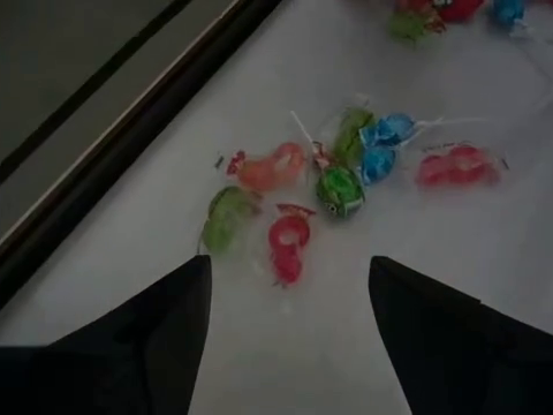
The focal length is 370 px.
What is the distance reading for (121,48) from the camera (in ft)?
4.965

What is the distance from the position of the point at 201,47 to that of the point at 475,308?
0.951ft

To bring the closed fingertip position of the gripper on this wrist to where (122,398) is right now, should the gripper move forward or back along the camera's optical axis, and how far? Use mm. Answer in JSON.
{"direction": "back", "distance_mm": 58}

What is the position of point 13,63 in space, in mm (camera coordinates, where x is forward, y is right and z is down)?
(1508, -1102, -601)

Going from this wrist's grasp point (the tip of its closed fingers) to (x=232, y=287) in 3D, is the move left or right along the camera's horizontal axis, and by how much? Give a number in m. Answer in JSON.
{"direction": "left", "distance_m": 0.033}

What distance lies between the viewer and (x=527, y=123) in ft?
0.892

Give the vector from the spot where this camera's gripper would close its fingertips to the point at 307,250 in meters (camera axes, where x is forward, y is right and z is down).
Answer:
(0.127, 0.013, 0.007)

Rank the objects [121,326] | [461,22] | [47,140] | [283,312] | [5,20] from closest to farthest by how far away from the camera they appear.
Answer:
[121,326] < [283,312] < [461,22] < [47,140] < [5,20]

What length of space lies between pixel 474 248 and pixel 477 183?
0.153ft

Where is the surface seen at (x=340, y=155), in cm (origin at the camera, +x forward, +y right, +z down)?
(25.2, 4.2, -3.5)

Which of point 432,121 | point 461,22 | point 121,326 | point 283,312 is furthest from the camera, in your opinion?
point 461,22

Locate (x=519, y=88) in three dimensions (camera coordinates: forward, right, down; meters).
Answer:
(0.286, 0.182, -0.090)

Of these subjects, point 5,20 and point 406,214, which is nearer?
point 406,214

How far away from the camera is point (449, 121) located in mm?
276

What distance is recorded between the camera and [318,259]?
0.235 m

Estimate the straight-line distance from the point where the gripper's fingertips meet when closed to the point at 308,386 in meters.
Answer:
0.123

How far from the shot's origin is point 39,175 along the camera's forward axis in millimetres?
1267

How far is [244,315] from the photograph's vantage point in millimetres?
222

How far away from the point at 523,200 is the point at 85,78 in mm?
1596

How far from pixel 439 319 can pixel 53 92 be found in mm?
1699

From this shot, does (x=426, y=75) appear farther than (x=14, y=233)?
Yes

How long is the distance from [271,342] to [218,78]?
0.688ft

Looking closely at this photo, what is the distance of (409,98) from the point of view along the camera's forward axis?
28.7cm

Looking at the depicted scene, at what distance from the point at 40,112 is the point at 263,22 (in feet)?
4.582

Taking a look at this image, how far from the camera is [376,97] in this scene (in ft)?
0.948

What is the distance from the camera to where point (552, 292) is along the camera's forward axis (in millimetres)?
220
